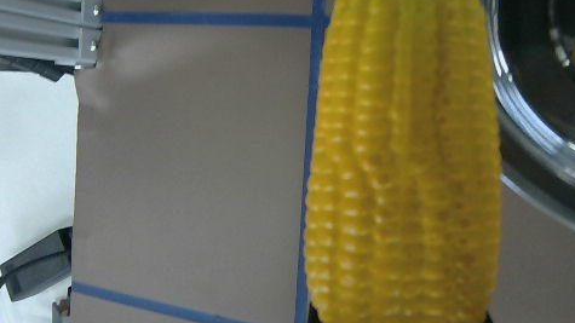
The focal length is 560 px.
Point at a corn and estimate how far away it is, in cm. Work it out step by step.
Pixel: (404, 190)
Edge pixels: (315, 140), (498, 140)
Size in the image = 498 - 315 = 183 px
Physical size: about 4.2 cm
Depth = focal length * physical size / size in the image = 560 * 4.2 / 183 = 12.9 cm
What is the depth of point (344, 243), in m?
0.120
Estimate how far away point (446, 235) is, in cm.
12.0
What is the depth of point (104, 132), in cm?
49.8
